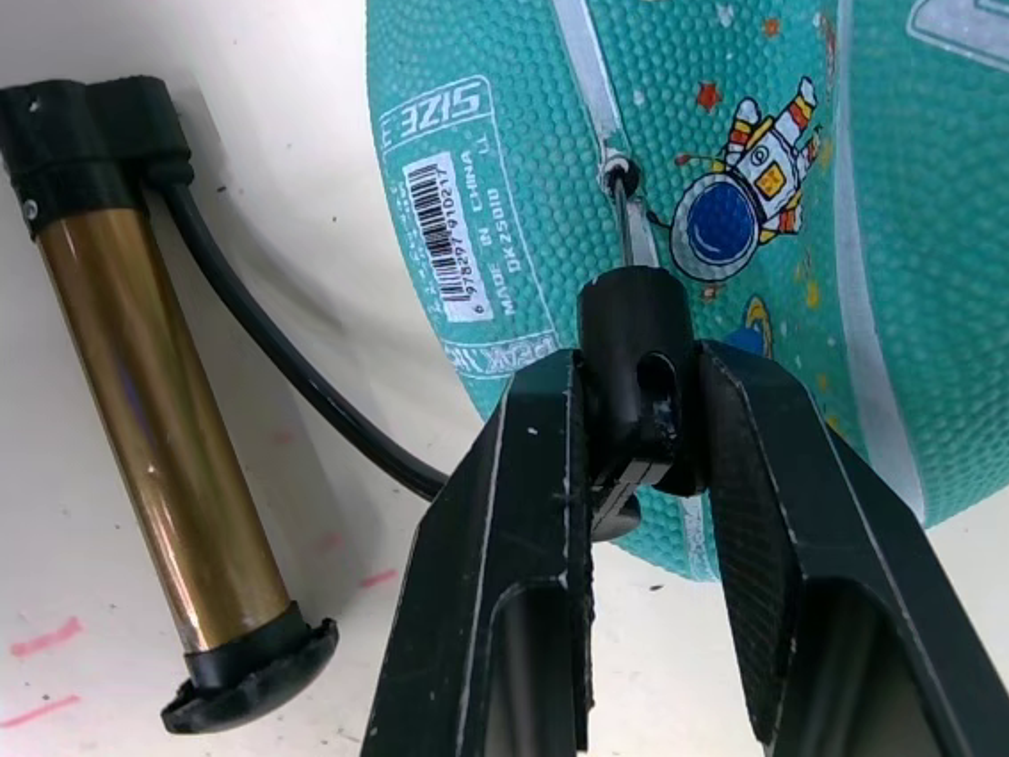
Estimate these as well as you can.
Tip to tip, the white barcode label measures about 1.2 in.
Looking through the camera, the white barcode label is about 5.2 in away.
